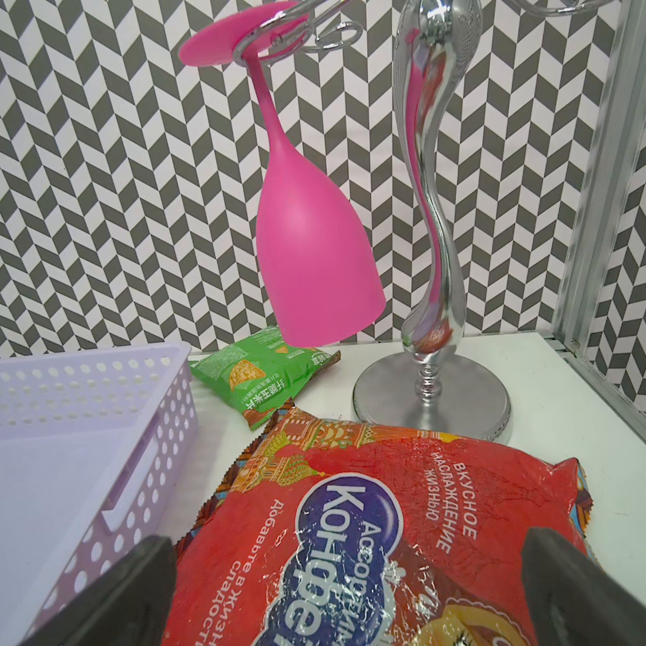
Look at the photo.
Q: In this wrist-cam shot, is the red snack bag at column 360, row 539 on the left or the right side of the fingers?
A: right
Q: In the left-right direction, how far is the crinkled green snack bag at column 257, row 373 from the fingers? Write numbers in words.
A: left three inches
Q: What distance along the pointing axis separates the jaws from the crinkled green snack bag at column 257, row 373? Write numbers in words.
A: ten inches
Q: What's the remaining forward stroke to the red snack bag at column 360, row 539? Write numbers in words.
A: three inches
